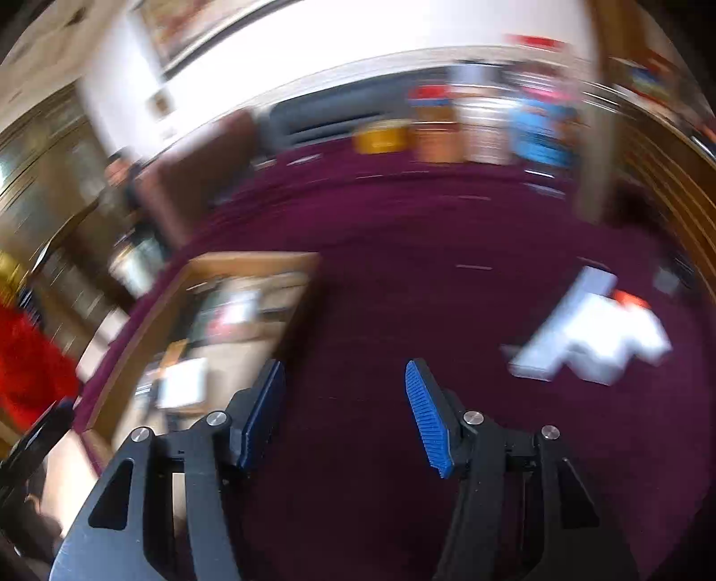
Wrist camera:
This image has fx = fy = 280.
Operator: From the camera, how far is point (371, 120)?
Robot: Somewhere near 48.2 inches.
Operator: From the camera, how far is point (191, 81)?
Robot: Somewhere near 54.8 inches.
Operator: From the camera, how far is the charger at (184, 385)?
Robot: Somewhere near 8.5 inches.
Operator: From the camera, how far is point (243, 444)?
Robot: Somewhere near 2.6 inches.
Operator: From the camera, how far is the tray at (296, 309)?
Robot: Somewhere near 9.8 inches.
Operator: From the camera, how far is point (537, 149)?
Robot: Somewhere near 11.6 inches.
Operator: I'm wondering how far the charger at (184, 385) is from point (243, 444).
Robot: Around 7.7 inches, point to point.
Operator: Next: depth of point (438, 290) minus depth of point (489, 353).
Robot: 2.2 inches behind.
